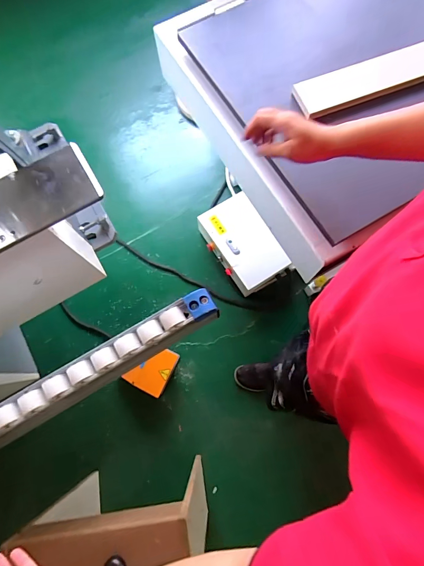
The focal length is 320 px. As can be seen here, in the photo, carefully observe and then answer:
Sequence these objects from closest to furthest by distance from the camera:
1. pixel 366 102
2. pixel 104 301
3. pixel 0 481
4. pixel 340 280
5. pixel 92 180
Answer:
pixel 340 280 < pixel 92 180 < pixel 366 102 < pixel 0 481 < pixel 104 301

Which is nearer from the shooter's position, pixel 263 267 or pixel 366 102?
pixel 366 102

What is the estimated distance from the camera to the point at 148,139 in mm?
2035

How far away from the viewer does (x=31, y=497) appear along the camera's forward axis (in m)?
1.23

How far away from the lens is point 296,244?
2.551 ft

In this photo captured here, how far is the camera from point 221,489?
1.31 meters

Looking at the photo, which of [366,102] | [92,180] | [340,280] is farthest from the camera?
[366,102]

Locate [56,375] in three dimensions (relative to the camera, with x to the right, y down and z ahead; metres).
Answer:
(-0.231, 0.138, 0.475)

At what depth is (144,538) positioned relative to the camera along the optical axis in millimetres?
766

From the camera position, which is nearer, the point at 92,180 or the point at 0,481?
the point at 92,180

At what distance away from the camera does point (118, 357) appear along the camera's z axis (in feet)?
1.57

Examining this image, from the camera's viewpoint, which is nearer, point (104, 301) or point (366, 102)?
point (366, 102)

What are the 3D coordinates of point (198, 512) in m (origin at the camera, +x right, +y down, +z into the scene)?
(-0.054, 0.888, 1.239)

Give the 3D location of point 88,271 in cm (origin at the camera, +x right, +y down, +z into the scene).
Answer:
(-30.5, -2.8, 78.8)

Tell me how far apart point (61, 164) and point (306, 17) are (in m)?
0.75

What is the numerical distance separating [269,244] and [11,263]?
1.10 meters

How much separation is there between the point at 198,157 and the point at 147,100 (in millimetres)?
710

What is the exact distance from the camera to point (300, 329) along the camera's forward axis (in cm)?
149.8

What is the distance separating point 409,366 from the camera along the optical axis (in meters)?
0.21

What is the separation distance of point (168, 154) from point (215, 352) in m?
1.22

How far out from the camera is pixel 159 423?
55.84 inches

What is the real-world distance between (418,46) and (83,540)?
136.5cm

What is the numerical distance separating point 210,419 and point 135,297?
674 millimetres
